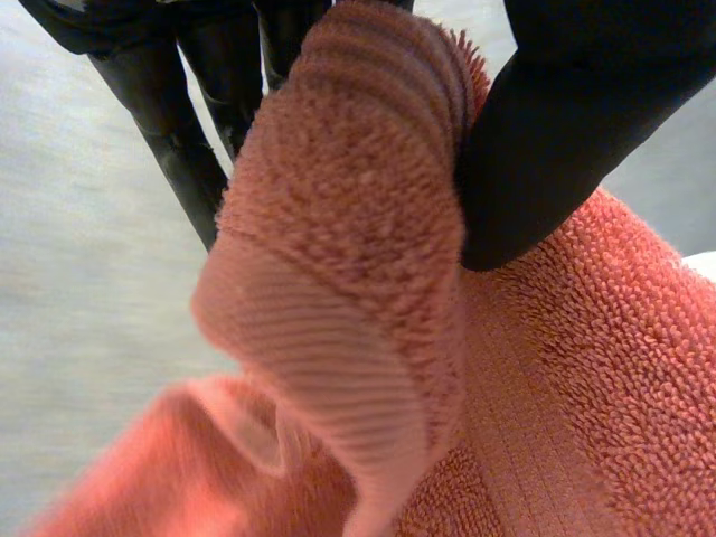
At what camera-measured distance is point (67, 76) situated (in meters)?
0.578

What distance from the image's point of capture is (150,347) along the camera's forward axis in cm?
58.0

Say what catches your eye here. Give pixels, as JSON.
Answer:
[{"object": "towel", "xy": [369, 291]}]

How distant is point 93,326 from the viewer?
55.7cm

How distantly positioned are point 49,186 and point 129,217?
9.9 centimetres

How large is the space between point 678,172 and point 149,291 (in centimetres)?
118.6

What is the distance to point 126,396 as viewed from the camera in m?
0.563

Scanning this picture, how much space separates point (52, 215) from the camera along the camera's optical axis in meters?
0.554

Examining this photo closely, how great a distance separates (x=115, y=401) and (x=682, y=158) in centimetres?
129.7

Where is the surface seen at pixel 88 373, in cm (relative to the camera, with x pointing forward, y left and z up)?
(55.0, 34.1, -12.8)

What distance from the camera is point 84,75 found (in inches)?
23.06

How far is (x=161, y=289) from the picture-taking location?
0.593 meters

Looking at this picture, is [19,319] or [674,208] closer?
[19,319]

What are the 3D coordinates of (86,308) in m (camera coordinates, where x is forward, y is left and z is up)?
(0.557, 0.348, -0.046)

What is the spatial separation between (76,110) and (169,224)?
18.9cm

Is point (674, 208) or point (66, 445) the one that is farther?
point (674, 208)

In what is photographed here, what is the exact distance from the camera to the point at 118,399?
0.559m
